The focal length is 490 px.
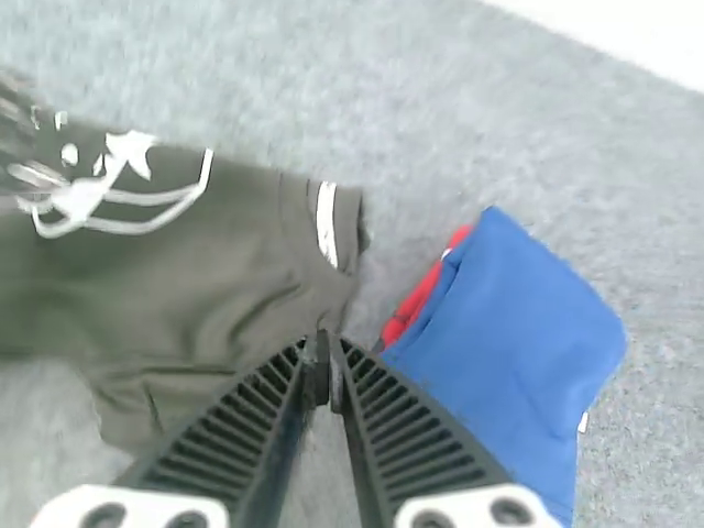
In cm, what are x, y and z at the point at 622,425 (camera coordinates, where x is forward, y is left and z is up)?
(38.7, -20.2, -12.5)

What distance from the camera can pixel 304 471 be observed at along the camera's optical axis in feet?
1.009

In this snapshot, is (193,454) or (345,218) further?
(345,218)

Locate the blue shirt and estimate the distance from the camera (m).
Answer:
(507, 341), 0.325 m

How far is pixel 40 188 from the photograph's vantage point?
30.1 cm

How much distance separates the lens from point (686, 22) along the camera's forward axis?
1.484 feet

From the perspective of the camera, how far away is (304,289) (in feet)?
1.110

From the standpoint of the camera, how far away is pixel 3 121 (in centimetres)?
30.4

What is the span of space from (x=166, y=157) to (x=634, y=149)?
41.6cm

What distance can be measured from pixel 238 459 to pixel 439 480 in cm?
3.6

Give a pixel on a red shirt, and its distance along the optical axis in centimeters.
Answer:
[420,300], 34.7 centimeters

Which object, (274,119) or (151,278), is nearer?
(151,278)

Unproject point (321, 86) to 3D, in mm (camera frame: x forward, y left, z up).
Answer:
(385, 32, 138)

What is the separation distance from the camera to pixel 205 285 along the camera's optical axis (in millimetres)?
319

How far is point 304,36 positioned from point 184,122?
0.121 meters

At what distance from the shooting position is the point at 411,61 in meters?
0.418

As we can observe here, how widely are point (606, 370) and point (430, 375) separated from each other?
0.419 feet

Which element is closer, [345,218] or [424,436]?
[424,436]

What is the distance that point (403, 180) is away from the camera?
15.18 inches
